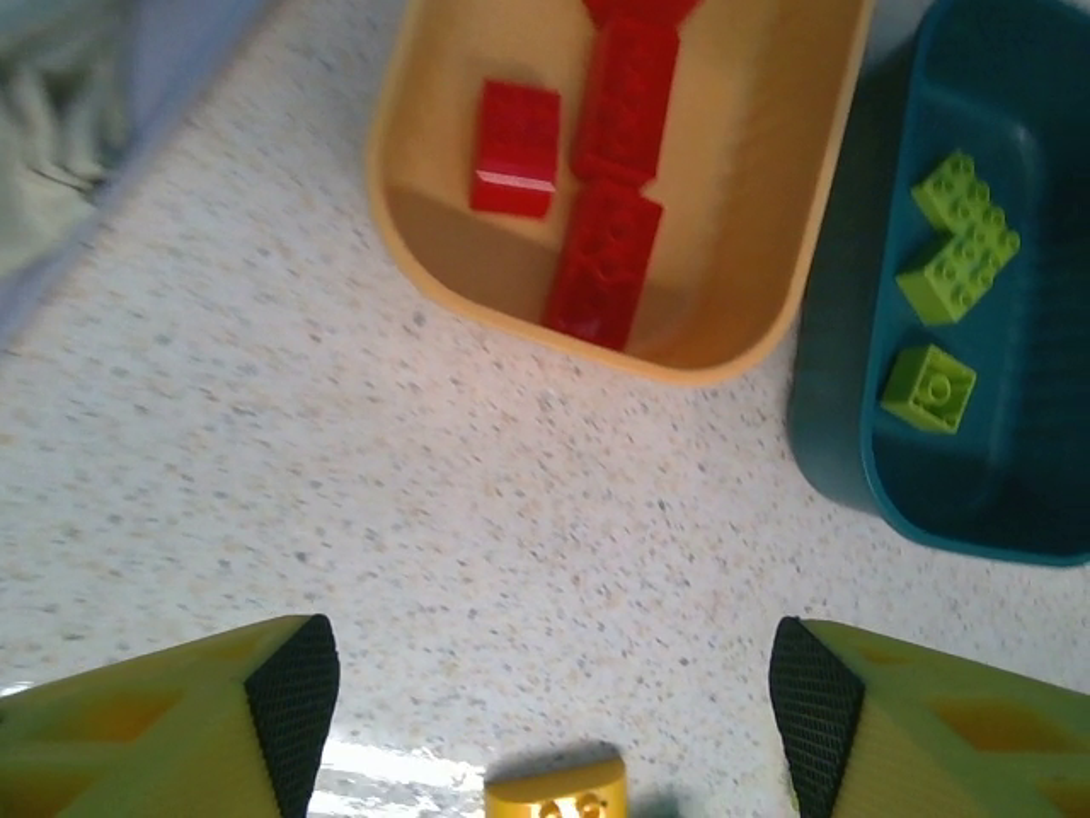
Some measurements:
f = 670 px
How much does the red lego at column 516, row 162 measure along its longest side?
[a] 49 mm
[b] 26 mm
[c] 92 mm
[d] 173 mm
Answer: a
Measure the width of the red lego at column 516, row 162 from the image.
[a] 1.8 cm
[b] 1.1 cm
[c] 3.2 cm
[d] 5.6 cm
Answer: c
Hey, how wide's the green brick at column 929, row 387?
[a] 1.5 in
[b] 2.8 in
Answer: a
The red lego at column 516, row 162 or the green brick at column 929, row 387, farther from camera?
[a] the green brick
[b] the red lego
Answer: a
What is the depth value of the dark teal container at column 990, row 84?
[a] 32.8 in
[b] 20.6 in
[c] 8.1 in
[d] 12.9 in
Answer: d
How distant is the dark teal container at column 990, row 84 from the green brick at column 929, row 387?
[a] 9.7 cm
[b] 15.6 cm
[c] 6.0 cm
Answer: b
